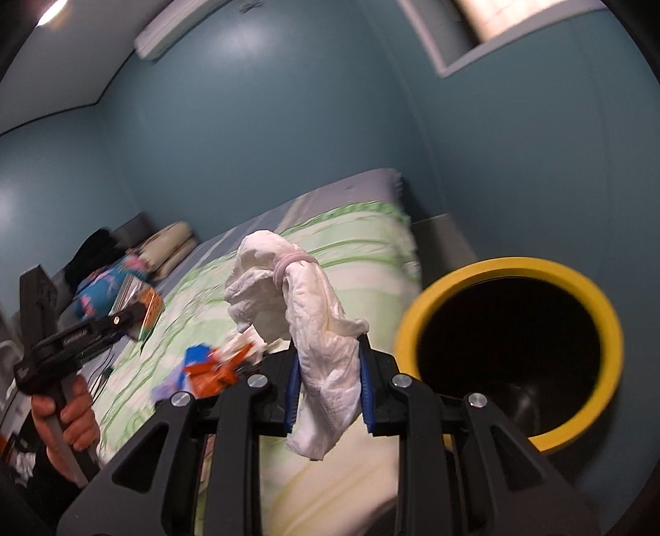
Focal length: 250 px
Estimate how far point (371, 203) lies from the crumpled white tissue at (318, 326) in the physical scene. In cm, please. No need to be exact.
approx. 89 centimetres
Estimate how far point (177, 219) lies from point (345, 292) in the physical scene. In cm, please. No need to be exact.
approx. 228 centimetres
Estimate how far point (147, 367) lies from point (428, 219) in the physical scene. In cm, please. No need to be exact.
approx. 179 centimetres
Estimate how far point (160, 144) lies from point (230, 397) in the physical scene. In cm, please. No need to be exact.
approx. 249 centimetres
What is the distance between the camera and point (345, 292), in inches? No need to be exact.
approx. 17 inches
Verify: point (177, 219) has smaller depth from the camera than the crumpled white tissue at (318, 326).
nope
